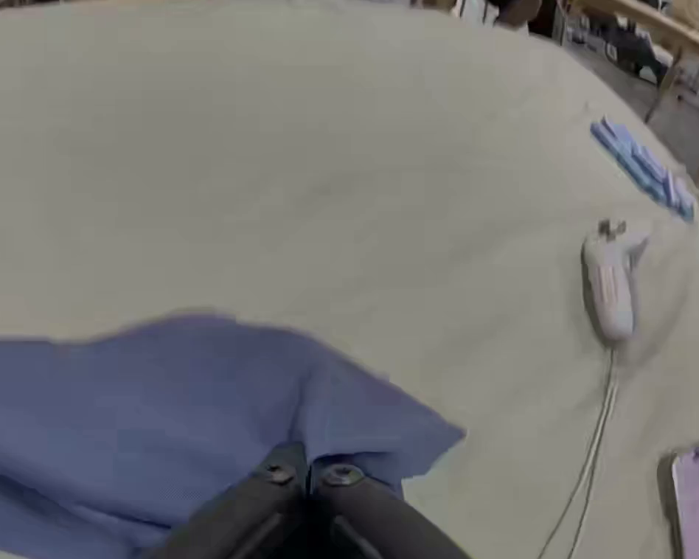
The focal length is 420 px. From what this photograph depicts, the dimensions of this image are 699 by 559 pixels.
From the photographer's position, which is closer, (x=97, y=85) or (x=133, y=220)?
(x=133, y=220)

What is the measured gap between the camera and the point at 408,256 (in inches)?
12.27

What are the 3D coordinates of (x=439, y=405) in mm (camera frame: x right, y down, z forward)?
(53, 73, 237)

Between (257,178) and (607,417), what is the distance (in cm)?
32.9

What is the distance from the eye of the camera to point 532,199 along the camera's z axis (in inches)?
15.42

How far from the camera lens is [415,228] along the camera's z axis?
0.333m

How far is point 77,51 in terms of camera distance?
0.504 meters

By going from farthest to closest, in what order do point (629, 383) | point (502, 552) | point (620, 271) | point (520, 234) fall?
point (520, 234) > point (620, 271) > point (629, 383) > point (502, 552)

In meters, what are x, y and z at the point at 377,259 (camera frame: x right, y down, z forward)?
(0.021, -0.014, 0.304)

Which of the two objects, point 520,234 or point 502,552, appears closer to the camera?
point 502,552

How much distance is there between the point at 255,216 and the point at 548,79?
64.8 cm

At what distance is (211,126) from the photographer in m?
0.391

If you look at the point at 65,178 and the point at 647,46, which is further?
the point at 647,46

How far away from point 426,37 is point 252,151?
513mm

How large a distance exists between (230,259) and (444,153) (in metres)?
0.254

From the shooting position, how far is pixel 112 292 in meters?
0.249

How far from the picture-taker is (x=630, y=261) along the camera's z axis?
31.1 centimetres

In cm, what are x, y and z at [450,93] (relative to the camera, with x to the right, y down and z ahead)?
(14.1, -25.1, 52.7)

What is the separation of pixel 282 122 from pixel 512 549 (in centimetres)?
41.1

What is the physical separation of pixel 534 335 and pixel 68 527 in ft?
0.999

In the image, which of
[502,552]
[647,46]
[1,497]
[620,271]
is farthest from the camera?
[647,46]

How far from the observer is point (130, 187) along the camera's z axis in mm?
317

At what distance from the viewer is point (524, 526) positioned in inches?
7.64
